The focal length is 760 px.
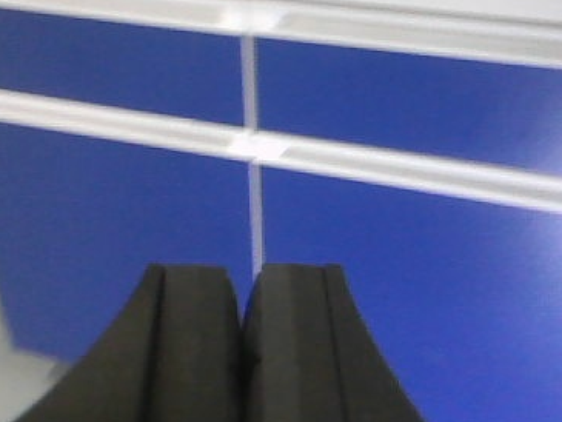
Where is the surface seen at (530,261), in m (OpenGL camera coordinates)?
(0.226, -0.044, -0.714)

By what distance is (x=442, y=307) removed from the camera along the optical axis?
0.778m

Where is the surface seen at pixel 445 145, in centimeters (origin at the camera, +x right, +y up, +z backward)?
(14.2, 5.7, -66.1)

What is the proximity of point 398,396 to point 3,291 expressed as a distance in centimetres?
103.7

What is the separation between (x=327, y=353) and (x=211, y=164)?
669 millimetres

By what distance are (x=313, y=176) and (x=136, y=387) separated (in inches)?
25.64

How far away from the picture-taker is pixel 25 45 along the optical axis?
0.734m

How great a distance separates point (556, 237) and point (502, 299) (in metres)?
0.097

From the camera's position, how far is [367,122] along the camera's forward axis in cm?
67.4

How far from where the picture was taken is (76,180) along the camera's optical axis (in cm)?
83.6

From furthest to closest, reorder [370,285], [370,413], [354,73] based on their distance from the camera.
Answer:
[370,285], [354,73], [370,413]

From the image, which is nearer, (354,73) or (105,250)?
(354,73)

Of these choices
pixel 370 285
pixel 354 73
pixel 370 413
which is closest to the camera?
pixel 370 413

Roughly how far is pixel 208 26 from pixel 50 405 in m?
0.608

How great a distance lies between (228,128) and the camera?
733 mm

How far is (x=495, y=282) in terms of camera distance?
74.7 centimetres

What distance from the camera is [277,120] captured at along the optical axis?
0.703 metres

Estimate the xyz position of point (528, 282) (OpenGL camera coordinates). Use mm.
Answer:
(230, -65, -735)

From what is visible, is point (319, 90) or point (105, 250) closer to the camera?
point (319, 90)

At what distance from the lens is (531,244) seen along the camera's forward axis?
2.298ft

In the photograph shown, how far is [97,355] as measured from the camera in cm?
9.0

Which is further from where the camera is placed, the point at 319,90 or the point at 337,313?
the point at 319,90

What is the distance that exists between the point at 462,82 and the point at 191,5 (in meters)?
0.240
